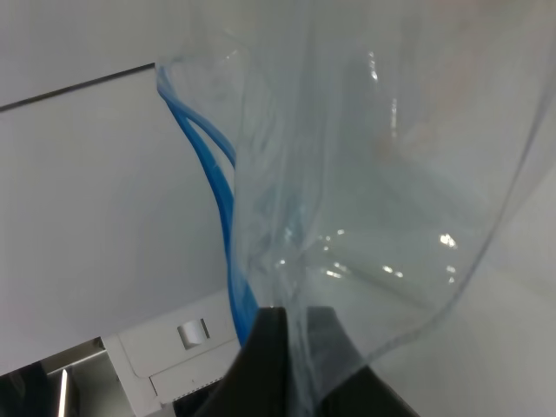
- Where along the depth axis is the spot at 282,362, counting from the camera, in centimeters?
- Around 9 cm.
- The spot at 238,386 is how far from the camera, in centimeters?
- 8 cm or so.
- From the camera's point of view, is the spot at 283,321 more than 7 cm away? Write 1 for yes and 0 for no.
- 1
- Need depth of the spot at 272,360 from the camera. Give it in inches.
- It's 4 in away.
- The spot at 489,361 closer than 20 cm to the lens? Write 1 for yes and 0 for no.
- 0
